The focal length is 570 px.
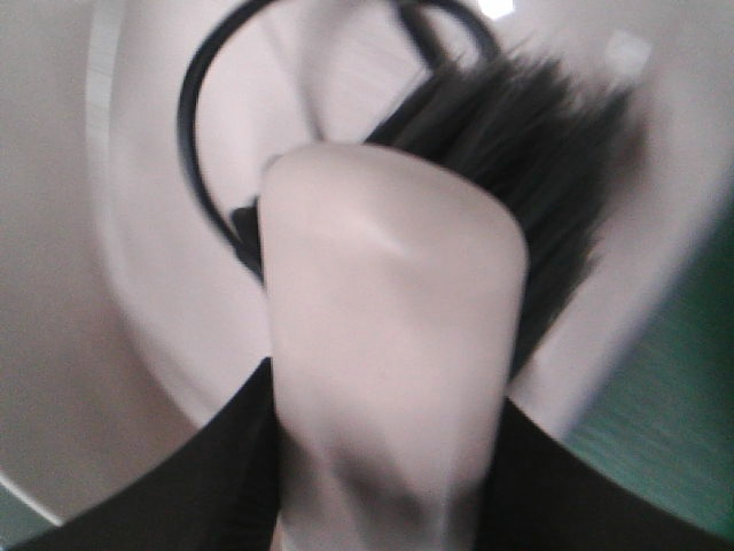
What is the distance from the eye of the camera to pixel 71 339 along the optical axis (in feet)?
0.612

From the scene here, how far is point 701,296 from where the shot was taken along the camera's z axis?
138 millimetres

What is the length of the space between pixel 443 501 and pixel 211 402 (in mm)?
134

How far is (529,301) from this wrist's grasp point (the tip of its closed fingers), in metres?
0.041

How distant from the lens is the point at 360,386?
0.088 metres

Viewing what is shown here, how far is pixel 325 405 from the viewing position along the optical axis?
0.092 meters

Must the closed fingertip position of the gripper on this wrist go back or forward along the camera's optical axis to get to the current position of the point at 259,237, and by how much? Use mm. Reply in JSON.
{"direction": "forward", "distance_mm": 35}

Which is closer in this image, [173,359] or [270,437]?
[270,437]

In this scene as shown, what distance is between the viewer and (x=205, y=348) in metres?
0.202

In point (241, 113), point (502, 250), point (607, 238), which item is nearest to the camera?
point (502, 250)

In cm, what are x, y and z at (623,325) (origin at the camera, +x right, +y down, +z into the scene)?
(6.6, 1.7, 14.6)

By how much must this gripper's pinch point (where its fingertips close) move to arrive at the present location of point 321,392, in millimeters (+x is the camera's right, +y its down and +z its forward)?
(-7, -8, -29)

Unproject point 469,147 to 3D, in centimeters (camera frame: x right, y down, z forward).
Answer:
(2.2, -2.3, 11.8)

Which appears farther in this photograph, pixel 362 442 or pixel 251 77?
pixel 251 77

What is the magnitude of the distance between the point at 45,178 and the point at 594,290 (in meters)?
0.155

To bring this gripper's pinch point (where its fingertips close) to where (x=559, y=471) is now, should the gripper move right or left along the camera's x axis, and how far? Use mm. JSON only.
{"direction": "right", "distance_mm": 26}

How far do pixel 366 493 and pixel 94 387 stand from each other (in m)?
0.134

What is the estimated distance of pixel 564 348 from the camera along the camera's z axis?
15.4 cm

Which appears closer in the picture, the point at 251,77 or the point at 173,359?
the point at 251,77

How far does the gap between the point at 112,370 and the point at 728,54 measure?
19.8 centimetres

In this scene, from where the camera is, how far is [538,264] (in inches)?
4.81

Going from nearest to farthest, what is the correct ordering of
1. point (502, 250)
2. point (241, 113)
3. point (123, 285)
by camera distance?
point (502, 250), point (241, 113), point (123, 285)

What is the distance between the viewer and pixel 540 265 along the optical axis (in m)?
0.123

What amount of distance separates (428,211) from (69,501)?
16.2cm

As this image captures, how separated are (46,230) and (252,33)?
0.086 meters

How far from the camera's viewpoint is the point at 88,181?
0.177 metres

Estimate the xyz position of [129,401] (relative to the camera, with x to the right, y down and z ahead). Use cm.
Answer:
(-8.3, 5.1, 20.2)
